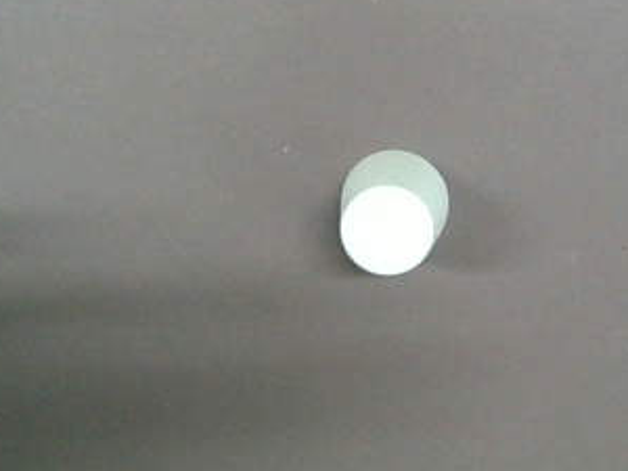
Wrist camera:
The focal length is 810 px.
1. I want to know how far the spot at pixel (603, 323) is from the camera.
Around 22.4 in
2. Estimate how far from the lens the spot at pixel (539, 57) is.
Around 21.0 in
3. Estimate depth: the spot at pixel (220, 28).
Around 22.1 in
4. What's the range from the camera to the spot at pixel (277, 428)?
Around 24.6 in
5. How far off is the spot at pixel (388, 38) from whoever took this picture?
Around 21.5 in
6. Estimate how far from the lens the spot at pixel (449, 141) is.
Around 21.9 in
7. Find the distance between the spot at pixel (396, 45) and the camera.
Around 21.5 in
